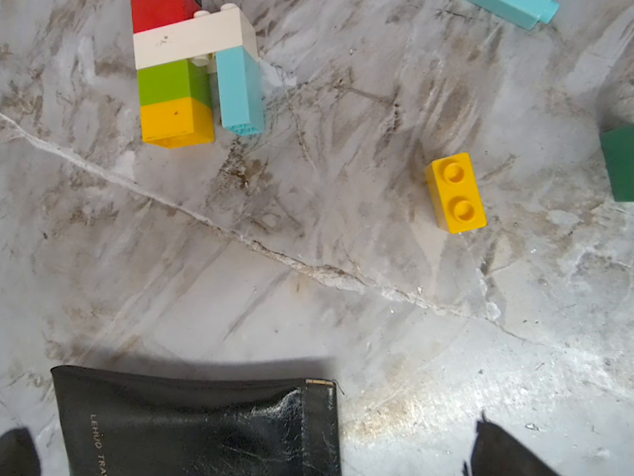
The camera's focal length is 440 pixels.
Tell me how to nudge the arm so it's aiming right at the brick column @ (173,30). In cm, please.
Left 4.5 cm; up 5.7 cm
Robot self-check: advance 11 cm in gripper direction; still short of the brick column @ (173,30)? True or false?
True
